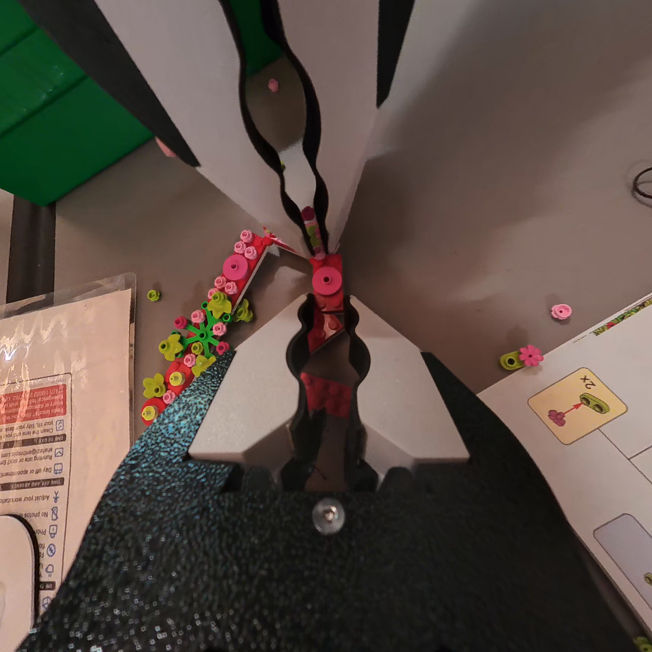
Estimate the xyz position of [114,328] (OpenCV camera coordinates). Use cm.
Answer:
(-14.6, 0.2, 18.8)

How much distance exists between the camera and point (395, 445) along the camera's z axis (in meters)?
0.065

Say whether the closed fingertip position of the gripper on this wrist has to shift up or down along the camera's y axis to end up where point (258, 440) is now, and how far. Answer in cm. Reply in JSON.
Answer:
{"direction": "down", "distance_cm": 4.3}

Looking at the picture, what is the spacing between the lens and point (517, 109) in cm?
16.4

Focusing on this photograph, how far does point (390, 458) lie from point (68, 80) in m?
0.277

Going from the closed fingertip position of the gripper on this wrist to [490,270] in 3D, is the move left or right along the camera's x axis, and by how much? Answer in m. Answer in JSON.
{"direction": "right", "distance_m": 0.089}

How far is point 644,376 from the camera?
125mm

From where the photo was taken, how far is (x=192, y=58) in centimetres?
6.7

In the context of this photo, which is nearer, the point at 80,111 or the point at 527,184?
the point at 527,184

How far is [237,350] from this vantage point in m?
0.097

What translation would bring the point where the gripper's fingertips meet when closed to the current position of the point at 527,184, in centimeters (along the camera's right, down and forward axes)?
(11.3, -6.4, 0.2)

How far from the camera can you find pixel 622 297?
134 millimetres

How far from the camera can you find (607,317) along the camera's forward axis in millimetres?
133

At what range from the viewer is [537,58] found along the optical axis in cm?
16.8

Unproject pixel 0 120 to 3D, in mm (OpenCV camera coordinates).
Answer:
(-204, -129, 172)

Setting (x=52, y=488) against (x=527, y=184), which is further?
(x=52, y=488)

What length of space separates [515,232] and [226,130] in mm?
151

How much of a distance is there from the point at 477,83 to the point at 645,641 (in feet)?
0.938

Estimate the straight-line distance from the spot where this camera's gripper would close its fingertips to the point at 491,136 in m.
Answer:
0.140

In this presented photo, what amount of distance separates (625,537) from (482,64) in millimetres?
264

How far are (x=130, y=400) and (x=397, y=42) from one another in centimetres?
21.7

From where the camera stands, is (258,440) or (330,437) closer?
(258,440)

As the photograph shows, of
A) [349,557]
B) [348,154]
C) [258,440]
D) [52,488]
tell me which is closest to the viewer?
[349,557]

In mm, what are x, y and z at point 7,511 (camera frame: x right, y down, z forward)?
(-208, 121, 178)

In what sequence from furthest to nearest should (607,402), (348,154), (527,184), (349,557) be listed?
(527,184) > (607,402) > (348,154) > (349,557)

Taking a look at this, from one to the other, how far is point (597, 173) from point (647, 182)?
0.073ft

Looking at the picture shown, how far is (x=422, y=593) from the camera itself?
0.041m
